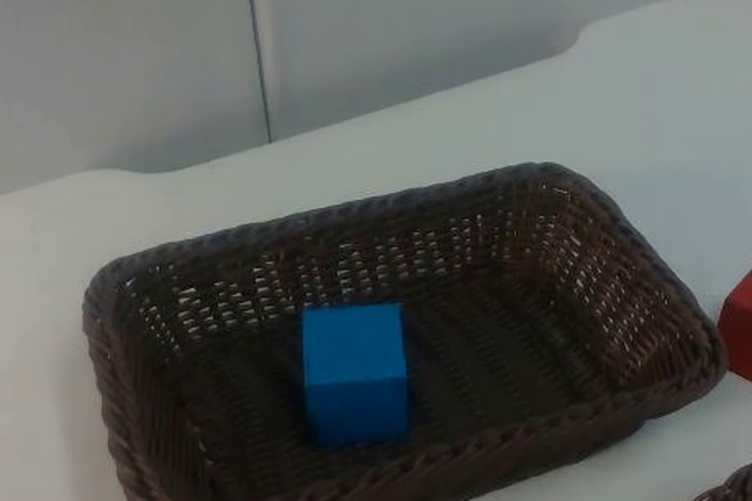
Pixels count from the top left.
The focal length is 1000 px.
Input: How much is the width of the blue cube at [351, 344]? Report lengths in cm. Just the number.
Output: 4.8
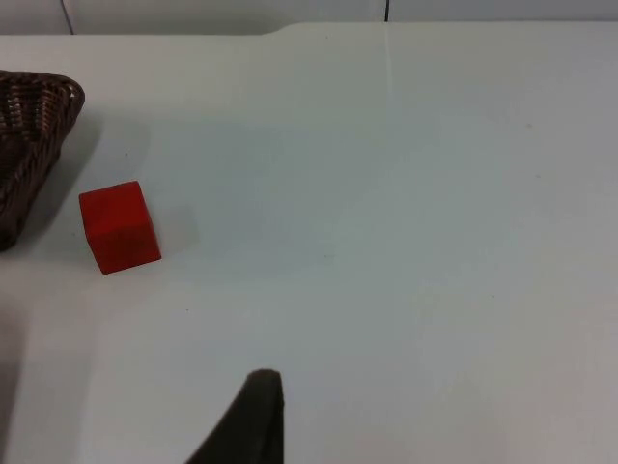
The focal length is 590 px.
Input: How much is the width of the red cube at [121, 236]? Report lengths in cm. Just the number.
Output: 4.9
